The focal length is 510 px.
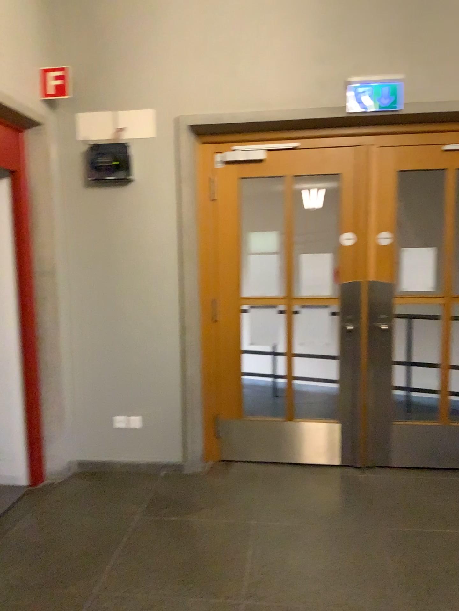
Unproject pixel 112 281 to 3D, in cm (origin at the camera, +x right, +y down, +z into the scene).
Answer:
(-82, -12, 358)

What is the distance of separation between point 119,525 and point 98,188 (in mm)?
2165

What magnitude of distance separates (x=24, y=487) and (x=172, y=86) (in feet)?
9.47

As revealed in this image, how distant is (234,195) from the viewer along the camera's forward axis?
3.58 metres

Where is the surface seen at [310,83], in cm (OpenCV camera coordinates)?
(53, -139, 329)

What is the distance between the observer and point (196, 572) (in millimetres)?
2457

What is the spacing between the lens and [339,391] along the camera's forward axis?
12.0 feet

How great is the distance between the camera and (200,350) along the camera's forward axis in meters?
3.71

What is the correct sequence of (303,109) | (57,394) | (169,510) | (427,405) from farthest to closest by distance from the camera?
(427,405) > (57,394) > (303,109) > (169,510)

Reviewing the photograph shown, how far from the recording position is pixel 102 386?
3670 mm

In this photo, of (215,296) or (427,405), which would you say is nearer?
(215,296)

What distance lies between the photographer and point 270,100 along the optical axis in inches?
131

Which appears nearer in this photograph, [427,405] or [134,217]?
[134,217]

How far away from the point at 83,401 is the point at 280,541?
1739 millimetres

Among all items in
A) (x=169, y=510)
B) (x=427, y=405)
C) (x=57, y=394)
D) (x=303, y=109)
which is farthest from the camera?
(x=427, y=405)

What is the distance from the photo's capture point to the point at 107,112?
3.48m

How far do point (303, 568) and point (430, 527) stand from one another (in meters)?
0.83

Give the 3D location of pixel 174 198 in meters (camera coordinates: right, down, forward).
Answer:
(-0.37, -0.69, 3.46)

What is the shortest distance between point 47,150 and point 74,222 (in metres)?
0.51

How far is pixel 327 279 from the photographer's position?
357cm

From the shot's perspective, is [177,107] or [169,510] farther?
[177,107]

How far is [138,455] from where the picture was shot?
3.69 metres

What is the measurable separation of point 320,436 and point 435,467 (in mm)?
827
